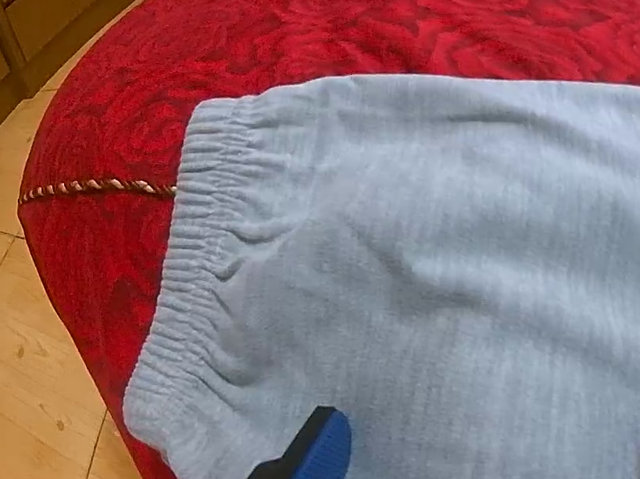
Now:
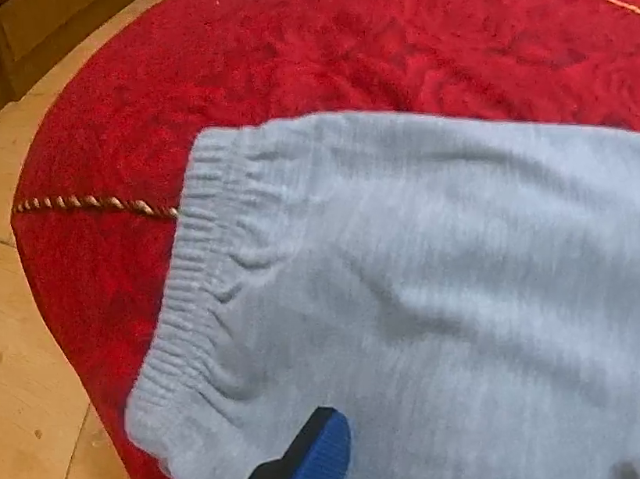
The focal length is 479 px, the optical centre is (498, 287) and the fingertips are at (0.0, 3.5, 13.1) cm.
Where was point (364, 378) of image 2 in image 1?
[375, 360]
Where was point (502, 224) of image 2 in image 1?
[524, 188]
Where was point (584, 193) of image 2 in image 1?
[612, 156]
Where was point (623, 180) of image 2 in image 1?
out of view
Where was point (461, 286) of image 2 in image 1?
[480, 255]
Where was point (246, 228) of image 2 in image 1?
[248, 201]
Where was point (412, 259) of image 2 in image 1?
[425, 227]
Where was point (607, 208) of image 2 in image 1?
[638, 173]
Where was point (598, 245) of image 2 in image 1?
[630, 211]
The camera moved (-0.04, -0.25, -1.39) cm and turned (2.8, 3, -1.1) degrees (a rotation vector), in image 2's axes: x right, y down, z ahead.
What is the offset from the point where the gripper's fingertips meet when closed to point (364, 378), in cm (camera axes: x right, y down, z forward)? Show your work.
In image 1: (375, 360)
Lens distortion: too large to triangulate
Depth by eye ≈ 13.0 cm
Right of the camera ≈ -3.8 cm
Down from the camera ≈ 2.6 cm
From the fingertips = (right, down, depth) − fingertips = (-3.8, 2.6, 13.0) − (0.0, 3.5, 13.1) = (-3.8, -0.9, -0.1) cm
Between the fingers? maybe
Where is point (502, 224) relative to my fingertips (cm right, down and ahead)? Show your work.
In image 1: (524, 188)
Lens distortion: too large to triangulate
Depth by eye ≈ 15.4 cm
Right of the camera = (x − centre x) × depth / focal length = (502 − 498) × 15.4 / 479 = 0.1 cm
Down from the camera = (y − centre y) × depth / focal length = (224 − 287) × 15.4 / 479 = -2.0 cm
From the fingertips = (right, down, depth) − fingertips = (0.1, -2.0, 15.4) − (0.0, 3.5, 13.1) = (0.1, -5.5, 2.3) cm
Between the fingers? no
